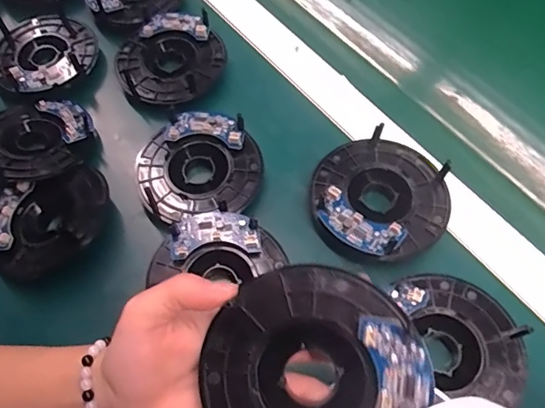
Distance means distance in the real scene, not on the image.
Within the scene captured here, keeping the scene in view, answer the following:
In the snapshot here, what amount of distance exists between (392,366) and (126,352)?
0.119 m

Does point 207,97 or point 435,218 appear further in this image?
point 207,97

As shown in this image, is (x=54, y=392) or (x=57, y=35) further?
(x=57, y=35)

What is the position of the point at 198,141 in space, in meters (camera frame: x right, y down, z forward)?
(-0.062, -0.052, 0.397)

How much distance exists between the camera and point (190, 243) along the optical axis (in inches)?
13.66

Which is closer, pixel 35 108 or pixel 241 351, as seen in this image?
pixel 241 351

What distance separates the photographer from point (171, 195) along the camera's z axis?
0.375 meters

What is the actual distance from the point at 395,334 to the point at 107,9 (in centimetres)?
41.4

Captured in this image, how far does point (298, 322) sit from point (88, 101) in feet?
1.039

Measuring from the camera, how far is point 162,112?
42.9 cm

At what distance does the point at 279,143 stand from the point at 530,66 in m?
0.894

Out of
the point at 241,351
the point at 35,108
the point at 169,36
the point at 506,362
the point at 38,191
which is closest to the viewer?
the point at 241,351

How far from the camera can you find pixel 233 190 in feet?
1.257

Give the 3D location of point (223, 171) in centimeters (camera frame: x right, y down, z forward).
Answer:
(-4.0, -2.7, 39.1)

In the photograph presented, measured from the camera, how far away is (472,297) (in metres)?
0.341

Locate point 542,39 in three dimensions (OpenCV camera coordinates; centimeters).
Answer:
(54.8, -33.7, 105.0)

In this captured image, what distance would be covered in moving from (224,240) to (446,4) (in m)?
0.910

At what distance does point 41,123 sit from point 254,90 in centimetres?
19.0

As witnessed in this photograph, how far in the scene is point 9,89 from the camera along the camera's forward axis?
42.1 cm

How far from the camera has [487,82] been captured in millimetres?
1149

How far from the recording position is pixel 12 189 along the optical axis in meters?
0.374

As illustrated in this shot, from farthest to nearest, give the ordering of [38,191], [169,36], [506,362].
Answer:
[169,36] > [38,191] > [506,362]

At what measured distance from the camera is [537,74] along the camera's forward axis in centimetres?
110.4
